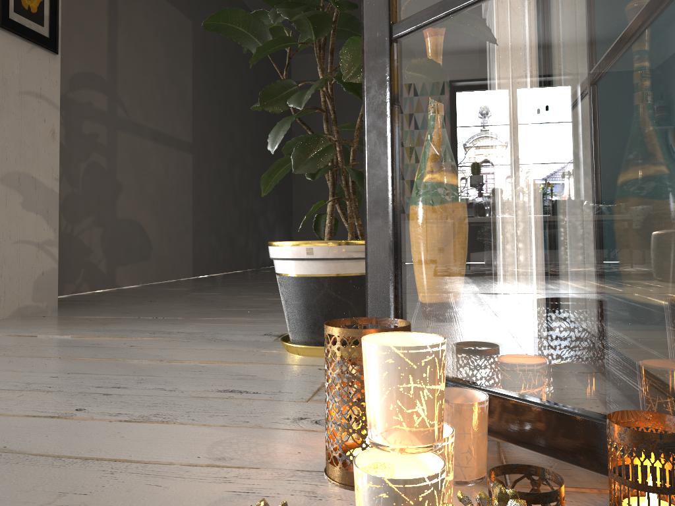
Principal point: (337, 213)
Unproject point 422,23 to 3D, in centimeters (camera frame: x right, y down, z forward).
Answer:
(14, -31, 96)

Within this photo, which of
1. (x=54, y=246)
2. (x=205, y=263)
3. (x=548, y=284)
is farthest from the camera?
(x=205, y=263)

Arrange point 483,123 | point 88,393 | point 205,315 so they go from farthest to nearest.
1. point 205,315
2. point 88,393
3. point 483,123

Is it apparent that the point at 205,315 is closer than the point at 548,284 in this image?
No

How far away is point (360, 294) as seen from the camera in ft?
4.88

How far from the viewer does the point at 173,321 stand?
7.26 ft

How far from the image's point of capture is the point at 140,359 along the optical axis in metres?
1.48

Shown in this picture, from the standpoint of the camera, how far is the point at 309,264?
1.47 metres

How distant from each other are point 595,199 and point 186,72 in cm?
479

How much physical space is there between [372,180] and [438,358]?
22.2 inches

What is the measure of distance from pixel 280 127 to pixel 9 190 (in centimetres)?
148

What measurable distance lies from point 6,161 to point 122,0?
2115 mm

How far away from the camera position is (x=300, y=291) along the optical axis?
1491 mm

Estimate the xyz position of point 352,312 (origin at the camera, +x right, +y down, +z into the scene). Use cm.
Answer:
(4, 25, 149)

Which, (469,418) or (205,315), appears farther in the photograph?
(205,315)

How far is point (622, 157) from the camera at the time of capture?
26.9 inches

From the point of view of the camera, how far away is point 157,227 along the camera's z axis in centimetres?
449

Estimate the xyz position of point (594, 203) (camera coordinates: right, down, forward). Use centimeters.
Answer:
(31, -1, 71)

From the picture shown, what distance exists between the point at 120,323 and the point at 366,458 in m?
1.84

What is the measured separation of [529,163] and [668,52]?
0.21 meters

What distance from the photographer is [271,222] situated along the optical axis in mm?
7336

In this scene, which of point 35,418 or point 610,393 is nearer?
point 610,393

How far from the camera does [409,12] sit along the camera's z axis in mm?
997
